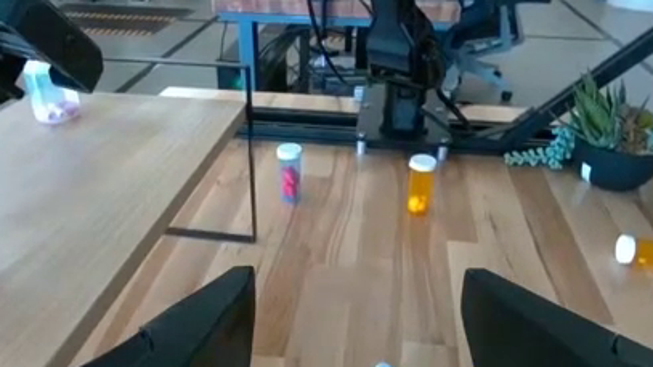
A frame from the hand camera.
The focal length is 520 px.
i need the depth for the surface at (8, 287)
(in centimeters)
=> 24.0 cm, roughly.
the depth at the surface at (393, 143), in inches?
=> Estimated at 27.4 in.
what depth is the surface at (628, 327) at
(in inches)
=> Looks like 16.8 in.
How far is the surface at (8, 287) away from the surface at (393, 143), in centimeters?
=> Approximately 52.4 cm.
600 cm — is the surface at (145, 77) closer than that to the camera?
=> yes
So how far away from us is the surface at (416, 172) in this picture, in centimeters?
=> 55.3 cm from the camera.
